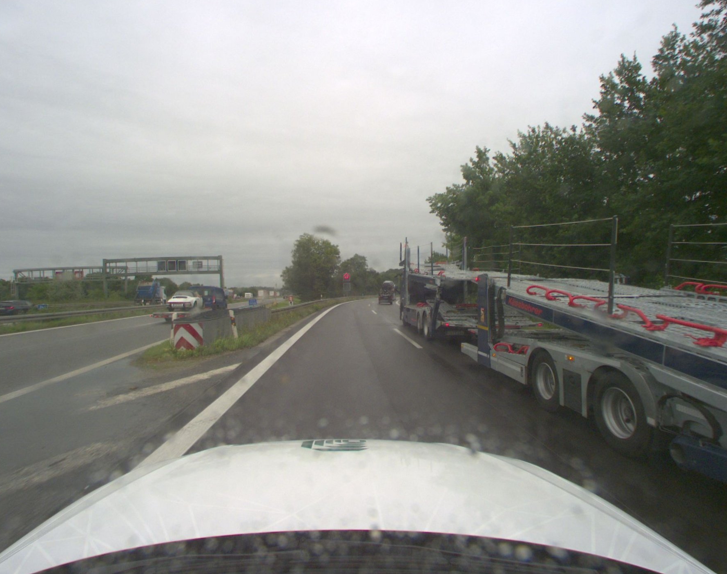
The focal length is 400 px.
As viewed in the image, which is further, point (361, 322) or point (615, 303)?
point (361, 322)

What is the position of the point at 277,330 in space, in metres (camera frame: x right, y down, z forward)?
(-3.38, 1.66, 14.95)

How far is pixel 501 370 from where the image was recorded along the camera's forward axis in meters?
6.63

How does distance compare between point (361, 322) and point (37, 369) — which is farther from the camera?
point (361, 322)

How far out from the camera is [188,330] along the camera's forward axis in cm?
958

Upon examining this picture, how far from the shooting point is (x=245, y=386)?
6.28 metres

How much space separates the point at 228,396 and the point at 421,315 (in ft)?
28.5

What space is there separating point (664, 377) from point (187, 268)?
7462 cm

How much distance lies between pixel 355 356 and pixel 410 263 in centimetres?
725

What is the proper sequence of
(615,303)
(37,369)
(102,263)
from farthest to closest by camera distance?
(102,263)
(37,369)
(615,303)

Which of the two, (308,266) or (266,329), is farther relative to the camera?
(308,266)

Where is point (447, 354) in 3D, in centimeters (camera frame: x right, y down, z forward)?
(204, 168, 1021)

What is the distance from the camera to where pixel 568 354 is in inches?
186

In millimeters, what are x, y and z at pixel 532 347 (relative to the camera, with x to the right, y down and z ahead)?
(2410, 862, 6001)

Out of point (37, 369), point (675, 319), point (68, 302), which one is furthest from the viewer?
point (68, 302)

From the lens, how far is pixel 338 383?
21.8ft

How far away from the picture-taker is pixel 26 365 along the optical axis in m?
8.62

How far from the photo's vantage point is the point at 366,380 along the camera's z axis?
697cm

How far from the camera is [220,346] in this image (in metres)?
10.0

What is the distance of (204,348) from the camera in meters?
9.67

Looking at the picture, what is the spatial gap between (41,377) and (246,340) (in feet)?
15.4

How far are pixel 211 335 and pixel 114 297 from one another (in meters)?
69.3

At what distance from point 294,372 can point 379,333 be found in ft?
26.3
